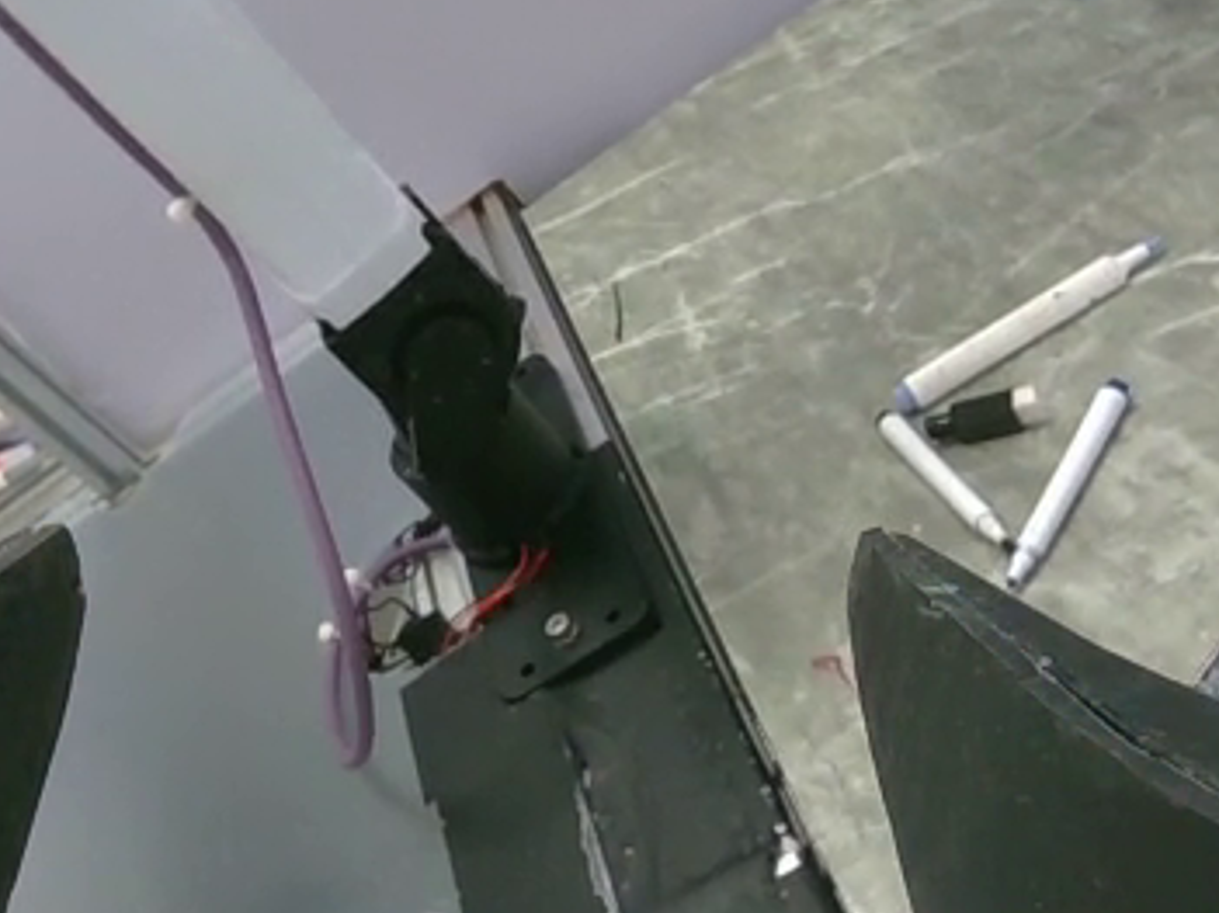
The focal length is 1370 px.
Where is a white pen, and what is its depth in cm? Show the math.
Position in the image: (1092, 282)
Endpoints: (894, 405), (1161, 243)
Apparent size = sqrt((1161 - 894)^2 + (405 - 243)^2) = 312 px
Real size: about 11.3 cm
Distance from the camera = focal length * real size / apparent size = 1370 * 11.3 / 312 = 49.6 cm
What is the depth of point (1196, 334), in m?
0.467
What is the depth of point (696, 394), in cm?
60.4
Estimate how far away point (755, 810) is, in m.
0.442
